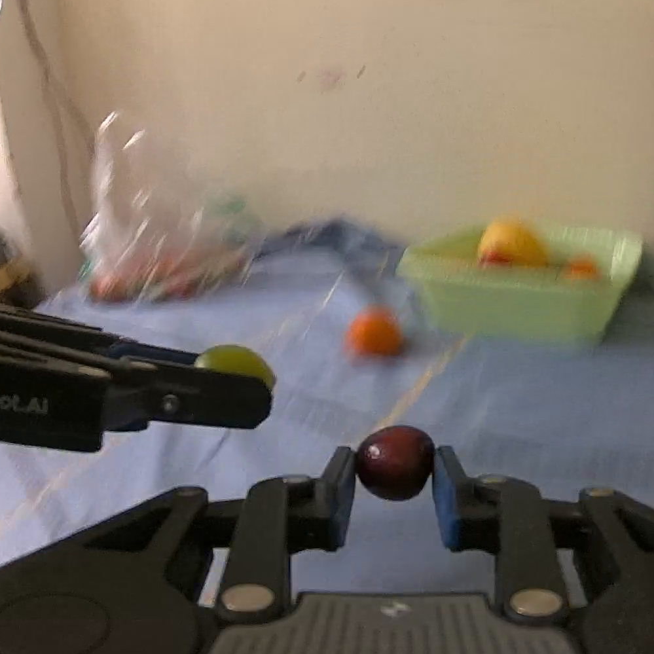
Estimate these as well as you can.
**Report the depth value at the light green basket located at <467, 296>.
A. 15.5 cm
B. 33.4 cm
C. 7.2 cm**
B

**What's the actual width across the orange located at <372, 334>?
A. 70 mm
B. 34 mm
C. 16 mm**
B

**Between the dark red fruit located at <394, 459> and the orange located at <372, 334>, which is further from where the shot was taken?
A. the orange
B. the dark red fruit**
A

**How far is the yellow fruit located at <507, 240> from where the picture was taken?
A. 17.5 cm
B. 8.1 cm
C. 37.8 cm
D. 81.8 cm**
C

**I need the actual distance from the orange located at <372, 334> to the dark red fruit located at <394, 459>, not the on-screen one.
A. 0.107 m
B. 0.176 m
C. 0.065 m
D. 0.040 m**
B

